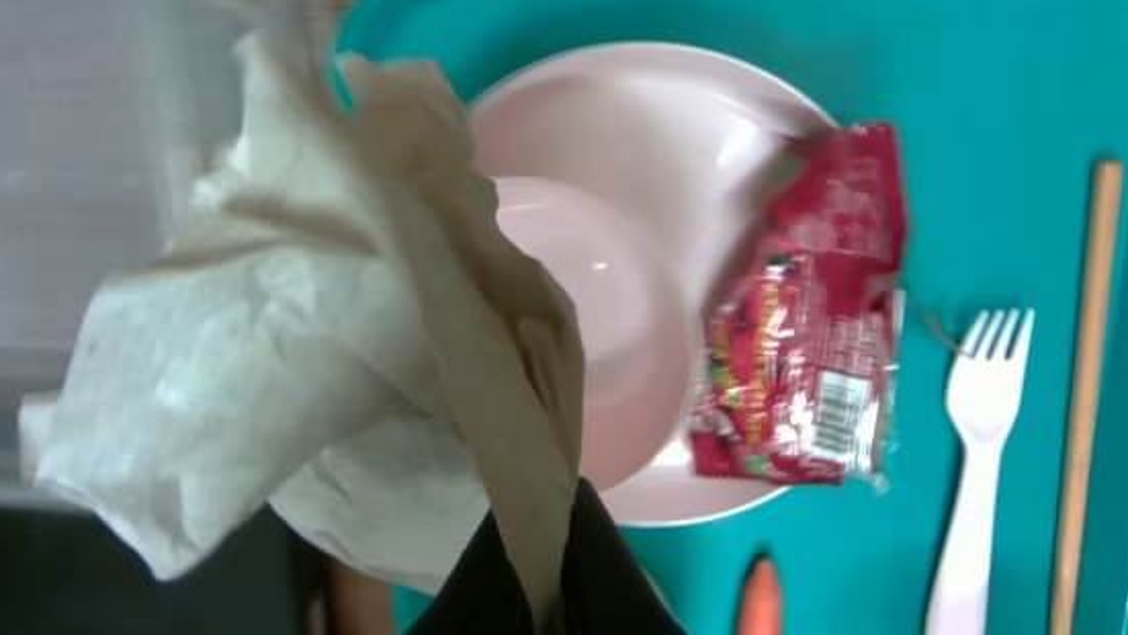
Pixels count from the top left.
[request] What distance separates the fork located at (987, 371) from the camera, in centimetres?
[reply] 24.7
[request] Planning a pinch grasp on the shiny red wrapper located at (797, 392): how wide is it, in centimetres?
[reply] 5.6
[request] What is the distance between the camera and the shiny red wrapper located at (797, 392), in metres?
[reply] 0.236
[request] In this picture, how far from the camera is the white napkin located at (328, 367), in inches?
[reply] 4.1
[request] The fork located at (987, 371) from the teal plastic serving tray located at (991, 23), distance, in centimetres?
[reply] 12.5
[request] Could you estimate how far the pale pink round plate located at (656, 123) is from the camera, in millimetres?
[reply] 240
